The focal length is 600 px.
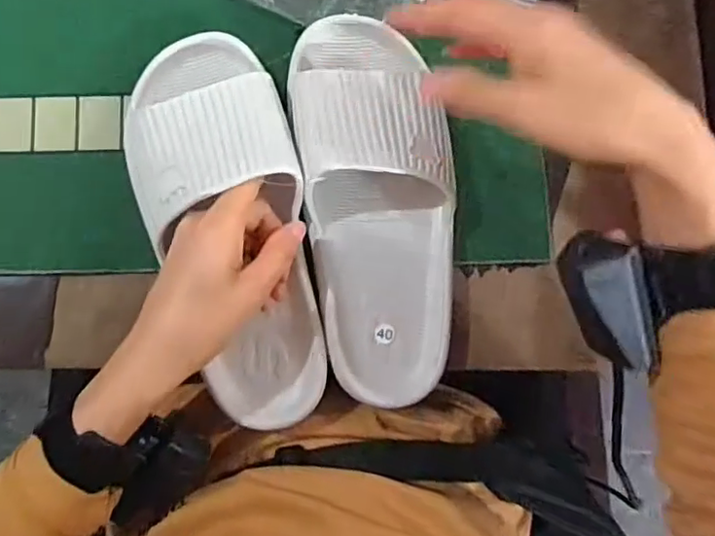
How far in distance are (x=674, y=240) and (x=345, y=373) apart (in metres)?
0.20

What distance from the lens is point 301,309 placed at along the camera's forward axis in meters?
0.39

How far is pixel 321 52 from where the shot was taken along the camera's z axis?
396mm

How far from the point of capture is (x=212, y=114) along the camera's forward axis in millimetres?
353

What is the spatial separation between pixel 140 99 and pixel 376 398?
0.25m

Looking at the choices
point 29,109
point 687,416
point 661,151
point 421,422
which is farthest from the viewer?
point 421,422

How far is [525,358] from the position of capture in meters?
0.43

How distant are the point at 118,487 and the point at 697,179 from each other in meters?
0.34

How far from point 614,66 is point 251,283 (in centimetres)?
21.4

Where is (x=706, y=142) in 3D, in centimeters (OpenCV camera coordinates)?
(15.7, -5.9, 29.6)

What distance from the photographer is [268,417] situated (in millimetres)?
382

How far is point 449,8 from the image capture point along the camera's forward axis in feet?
1.09

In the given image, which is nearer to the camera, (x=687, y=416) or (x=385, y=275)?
(x=687, y=416)

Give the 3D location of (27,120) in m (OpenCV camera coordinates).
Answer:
(-0.233, -0.103, 0.384)

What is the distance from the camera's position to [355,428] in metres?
0.42

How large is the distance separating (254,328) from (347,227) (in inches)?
3.53

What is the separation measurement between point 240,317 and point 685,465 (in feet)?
0.81

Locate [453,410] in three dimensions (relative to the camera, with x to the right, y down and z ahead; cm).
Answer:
(6.8, 10.4, 48.1)

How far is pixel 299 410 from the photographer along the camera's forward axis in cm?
39.2

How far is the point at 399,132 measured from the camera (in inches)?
14.59

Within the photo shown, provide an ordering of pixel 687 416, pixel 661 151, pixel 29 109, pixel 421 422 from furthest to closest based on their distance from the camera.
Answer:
pixel 421 422
pixel 29 109
pixel 687 416
pixel 661 151

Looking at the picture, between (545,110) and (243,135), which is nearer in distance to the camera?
(545,110)

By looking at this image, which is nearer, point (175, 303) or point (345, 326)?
point (175, 303)
